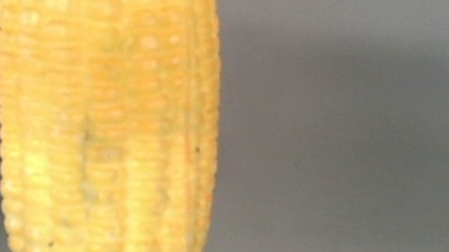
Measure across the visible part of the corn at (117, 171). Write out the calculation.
Real size ≈ 4.6 cm
Endpoints: (2, 171), (215, 171)
Size in the image = 215 - 2 = 213 px
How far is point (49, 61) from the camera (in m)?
0.110
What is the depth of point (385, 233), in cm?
48.5
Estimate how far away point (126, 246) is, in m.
0.117
